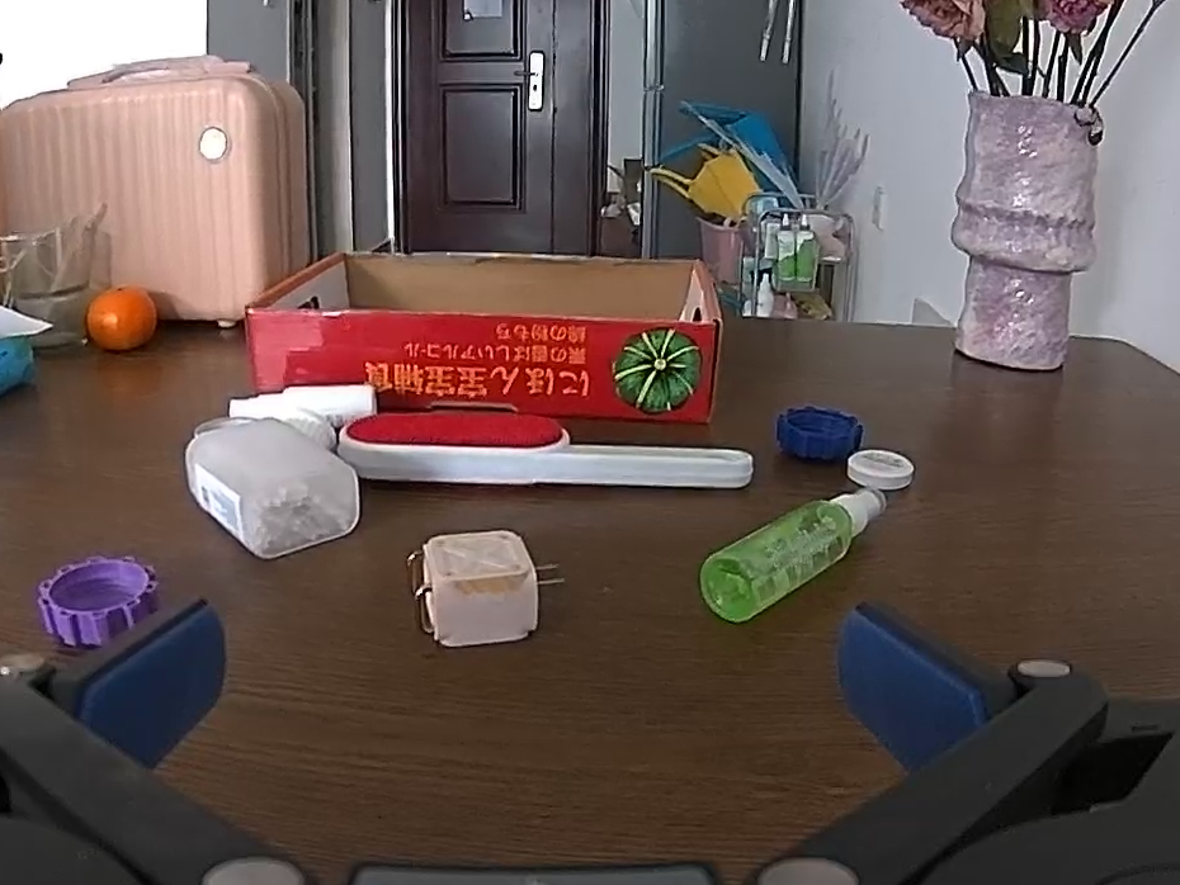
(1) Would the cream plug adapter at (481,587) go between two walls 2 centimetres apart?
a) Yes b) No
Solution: b
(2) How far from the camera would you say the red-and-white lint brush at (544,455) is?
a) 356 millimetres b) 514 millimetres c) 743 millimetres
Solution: b
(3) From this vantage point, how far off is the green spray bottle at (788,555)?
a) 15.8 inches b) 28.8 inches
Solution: a
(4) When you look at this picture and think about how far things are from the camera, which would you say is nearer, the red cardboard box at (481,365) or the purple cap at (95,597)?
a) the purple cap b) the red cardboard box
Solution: a
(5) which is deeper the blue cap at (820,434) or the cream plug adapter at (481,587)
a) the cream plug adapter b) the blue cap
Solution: b
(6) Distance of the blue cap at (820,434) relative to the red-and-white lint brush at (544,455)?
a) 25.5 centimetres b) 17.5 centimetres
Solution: b
